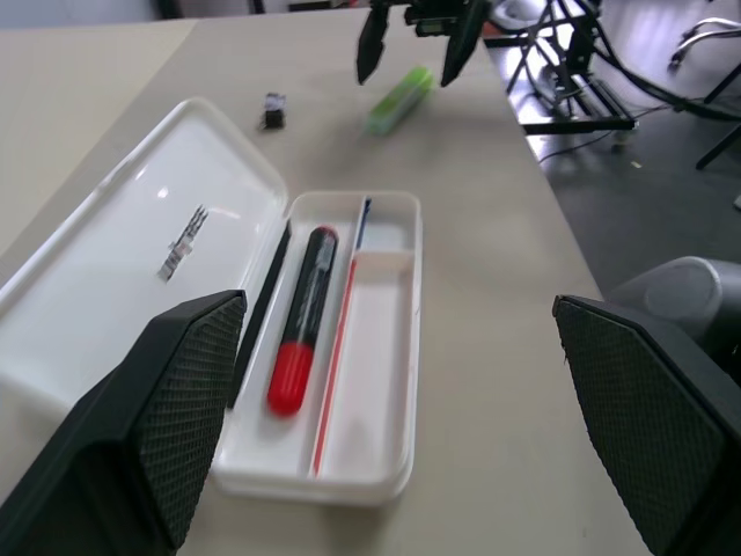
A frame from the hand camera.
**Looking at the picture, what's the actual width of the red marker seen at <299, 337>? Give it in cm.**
1.7 centimetres

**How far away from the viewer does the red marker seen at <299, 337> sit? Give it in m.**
0.232 metres

